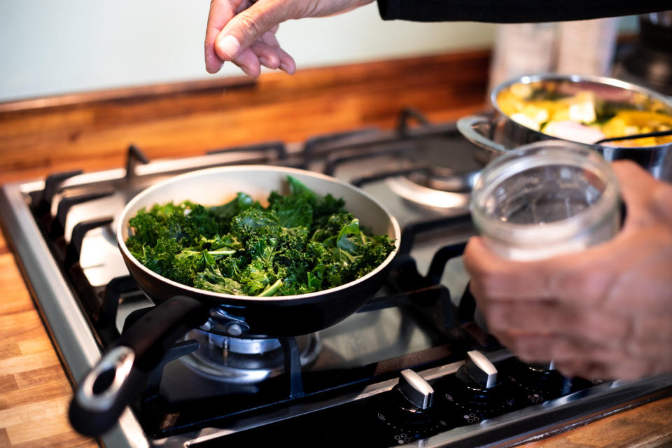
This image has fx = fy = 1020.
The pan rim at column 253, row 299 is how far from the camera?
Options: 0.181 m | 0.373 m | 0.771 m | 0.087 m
0.771 m
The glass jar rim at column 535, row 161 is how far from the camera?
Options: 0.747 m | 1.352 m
0.747 m
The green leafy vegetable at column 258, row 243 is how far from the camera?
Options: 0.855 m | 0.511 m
0.855 m
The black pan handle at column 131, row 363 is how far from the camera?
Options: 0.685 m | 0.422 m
0.685 m
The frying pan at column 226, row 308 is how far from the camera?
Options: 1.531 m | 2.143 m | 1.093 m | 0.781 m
0.781 m
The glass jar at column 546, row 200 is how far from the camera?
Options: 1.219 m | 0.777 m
0.777 m
